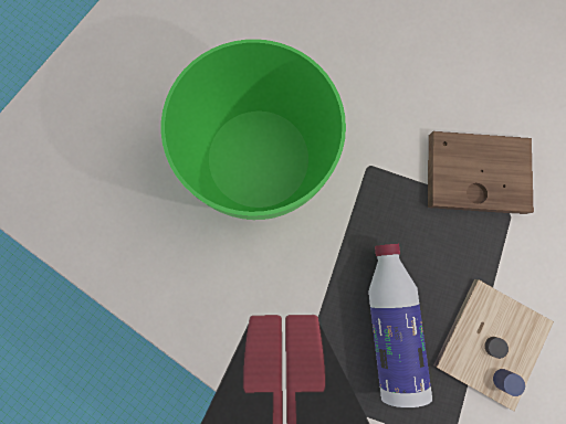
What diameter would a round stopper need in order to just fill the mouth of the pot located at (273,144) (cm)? 18.4
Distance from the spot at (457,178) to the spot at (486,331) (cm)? 20.2
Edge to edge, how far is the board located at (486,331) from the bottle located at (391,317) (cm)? 2.3
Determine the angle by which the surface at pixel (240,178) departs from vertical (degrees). 90
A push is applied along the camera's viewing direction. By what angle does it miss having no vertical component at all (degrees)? 82
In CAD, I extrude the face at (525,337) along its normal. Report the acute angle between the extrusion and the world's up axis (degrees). 0
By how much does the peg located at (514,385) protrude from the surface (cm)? 2.3
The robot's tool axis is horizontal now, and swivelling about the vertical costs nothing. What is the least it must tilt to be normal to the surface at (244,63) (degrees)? 4
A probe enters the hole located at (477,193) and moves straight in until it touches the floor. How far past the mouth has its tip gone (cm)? 1.0
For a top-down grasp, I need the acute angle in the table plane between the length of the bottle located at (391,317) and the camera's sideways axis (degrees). 85
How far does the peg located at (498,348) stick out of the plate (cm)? 1.0
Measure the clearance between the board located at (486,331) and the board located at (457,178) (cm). 9.3
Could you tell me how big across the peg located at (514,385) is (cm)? 2.6
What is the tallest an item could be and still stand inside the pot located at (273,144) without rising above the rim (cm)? 12.5
